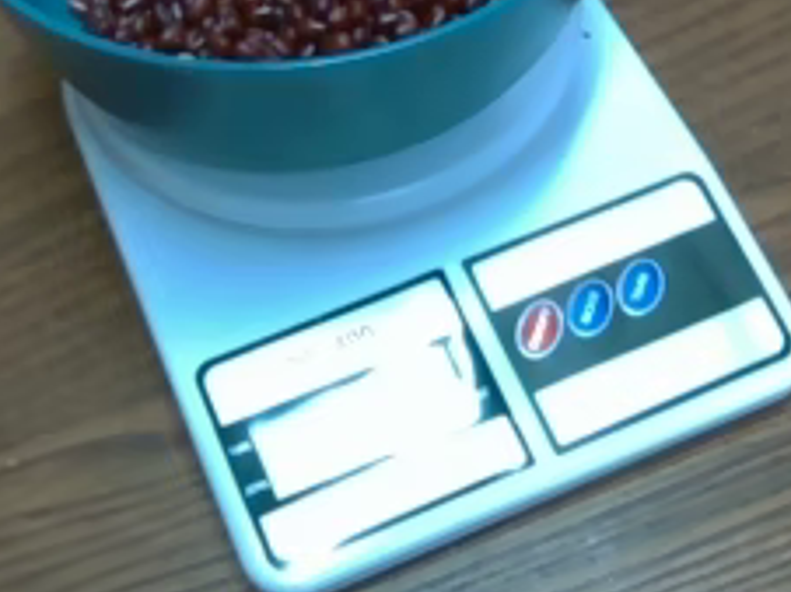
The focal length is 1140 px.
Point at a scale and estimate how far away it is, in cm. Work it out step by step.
Position in the image: (470, 317)
Opposite edges: (161, 358), (695, 138)
Size in the image = √((695 − 161)² + (358 − 138)²) = 578 px
Physical size ≈ 15.2 cm
Depth = focal length × physical size / size in the image = 1140 × 15.2 / 578 = 30.0 cm
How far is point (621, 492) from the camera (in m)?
0.288
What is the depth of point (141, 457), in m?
0.297
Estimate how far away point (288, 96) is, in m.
0.228
